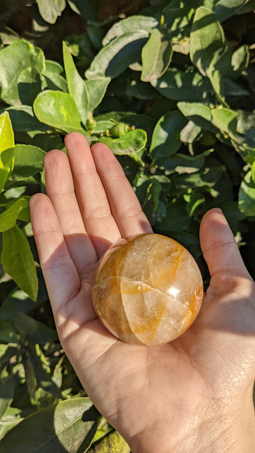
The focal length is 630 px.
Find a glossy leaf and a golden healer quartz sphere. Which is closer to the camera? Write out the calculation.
Glossy leaf: pixel (76, 84), depth ≈ 37.9 cm
Golden healer quartz sphere: pixel (147, 289), depth ≈ 34.0 cm
Depths: 34.0 < 37.9
Closer: golden healer quartz sphere
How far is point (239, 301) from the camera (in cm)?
36.7
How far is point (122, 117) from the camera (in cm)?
41.0
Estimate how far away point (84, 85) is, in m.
0.38
